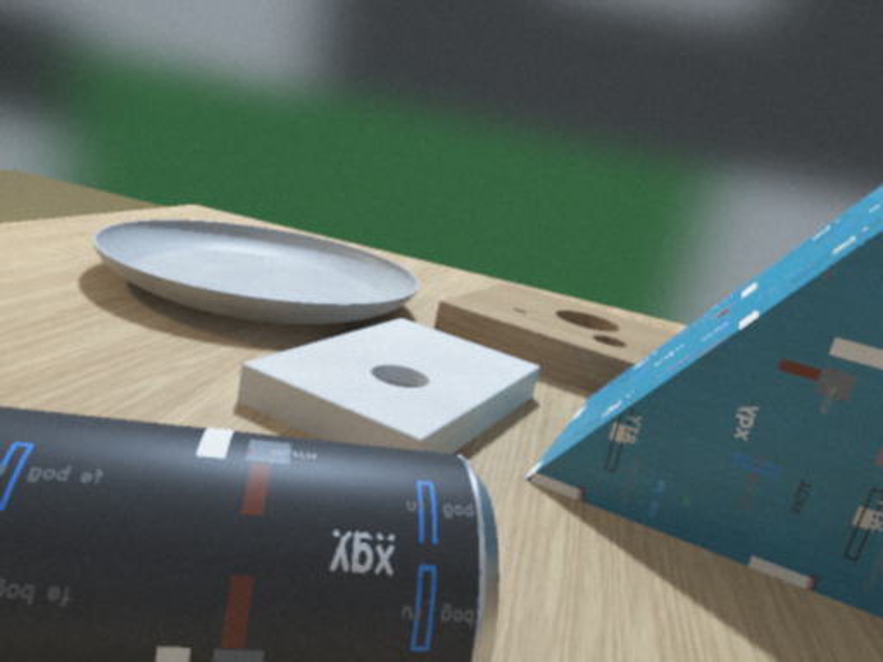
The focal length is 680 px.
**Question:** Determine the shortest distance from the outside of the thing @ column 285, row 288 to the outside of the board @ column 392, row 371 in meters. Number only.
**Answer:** 0.013

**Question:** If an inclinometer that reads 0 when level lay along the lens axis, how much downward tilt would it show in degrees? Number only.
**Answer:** 16

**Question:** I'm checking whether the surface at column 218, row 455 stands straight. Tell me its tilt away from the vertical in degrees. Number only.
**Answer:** 83

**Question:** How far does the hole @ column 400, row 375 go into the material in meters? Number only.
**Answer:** 0.008

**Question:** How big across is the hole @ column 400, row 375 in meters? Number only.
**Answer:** 0.025

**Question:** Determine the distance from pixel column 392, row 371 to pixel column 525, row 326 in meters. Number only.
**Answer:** 0.105

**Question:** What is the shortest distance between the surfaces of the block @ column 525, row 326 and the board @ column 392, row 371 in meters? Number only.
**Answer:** 0.034

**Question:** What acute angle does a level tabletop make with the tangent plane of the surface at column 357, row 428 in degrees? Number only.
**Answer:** 90

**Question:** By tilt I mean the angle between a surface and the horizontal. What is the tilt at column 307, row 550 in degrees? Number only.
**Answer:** 43

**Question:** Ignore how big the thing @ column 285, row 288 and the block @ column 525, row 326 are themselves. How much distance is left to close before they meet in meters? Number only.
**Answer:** 0.018

